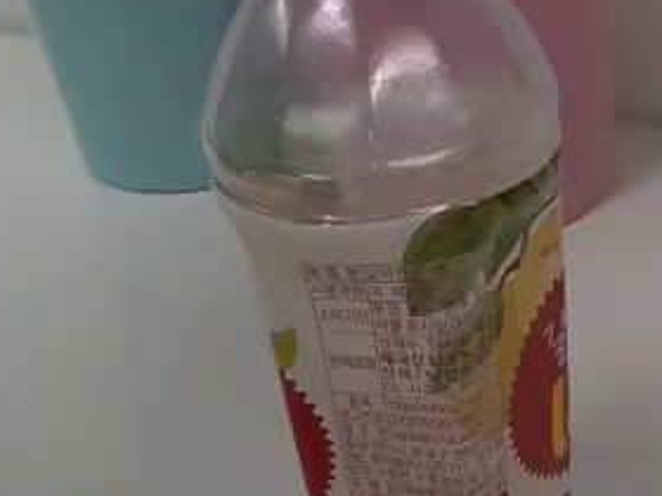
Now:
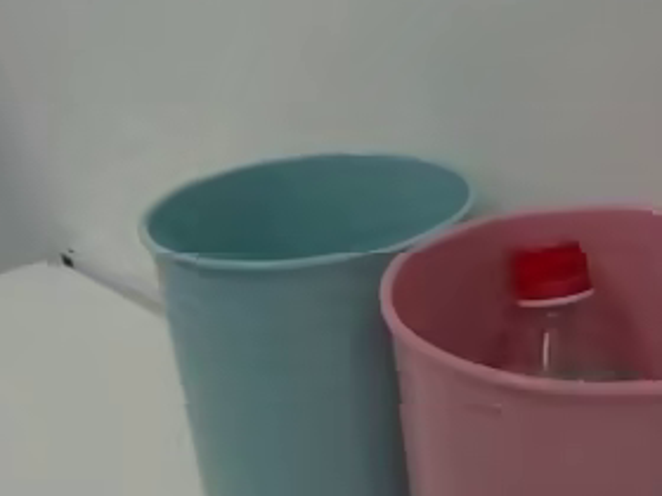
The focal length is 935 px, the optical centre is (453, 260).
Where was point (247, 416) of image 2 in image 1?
out of view
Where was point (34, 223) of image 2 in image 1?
out of view
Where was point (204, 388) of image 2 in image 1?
out of view
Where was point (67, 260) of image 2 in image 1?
out of view
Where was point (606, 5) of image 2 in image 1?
out of view
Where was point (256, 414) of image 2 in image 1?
out of view
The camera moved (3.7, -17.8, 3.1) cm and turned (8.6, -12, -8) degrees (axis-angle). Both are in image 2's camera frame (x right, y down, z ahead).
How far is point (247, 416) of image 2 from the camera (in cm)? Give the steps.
Same point in image 1: out of view, so can't triangulate
Depth by eye ≈ 42.4 cm
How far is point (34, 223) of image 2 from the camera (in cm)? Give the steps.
Same point in image 1: out of view, so can't triangulate
Depth by eye ≈ 103.5 cm
